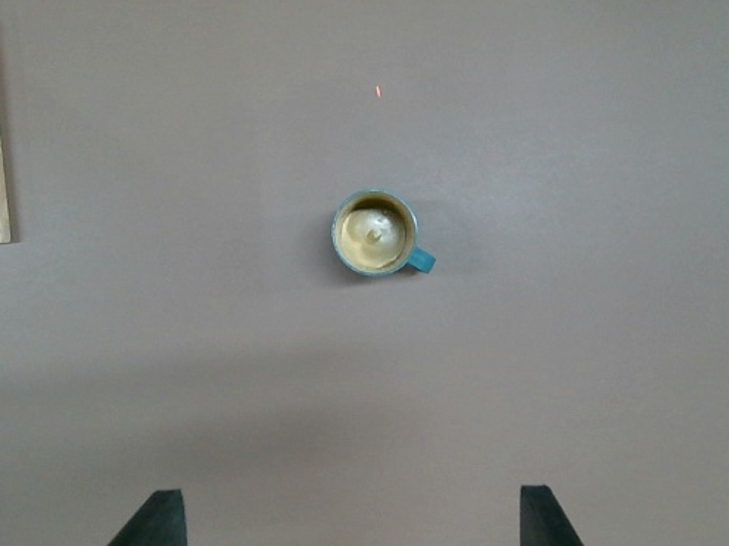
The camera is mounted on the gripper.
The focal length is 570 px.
point (458, 6) depth value: 625 millimeters
sensor-to-point (186, 315) distance: 643 millimeters
point-to-point distance point (277, 267)–point (186, 315): 116 millimeters
point (277, 256) depth (from camera): 639 millimeters
lens-to-point (423, 489) distance: 645 millimeters
